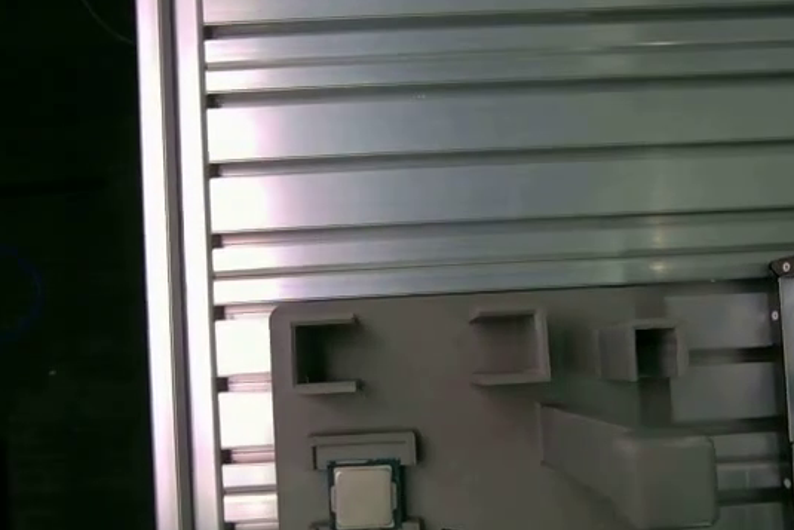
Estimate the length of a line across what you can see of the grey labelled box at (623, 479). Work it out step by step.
Real size ≈ 2.8 cm
Opposite edges: (617, 514), (634, 430)
Size in pixels = sqrt((634 - 617)^2 + (514 - 430)^2) = 86 px
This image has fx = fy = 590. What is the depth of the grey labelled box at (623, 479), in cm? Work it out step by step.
Distance = focal length * real size / size in pixels = 590 * 2.8 / 86 = 19.2 cm
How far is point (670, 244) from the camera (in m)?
0.334
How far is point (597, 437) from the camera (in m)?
0.231
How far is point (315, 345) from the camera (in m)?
0.322
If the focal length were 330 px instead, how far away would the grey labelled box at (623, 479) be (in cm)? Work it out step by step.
Distance = focal length * real size / size in pixels = 330 * 2.8 / 86 = 10.7 cm
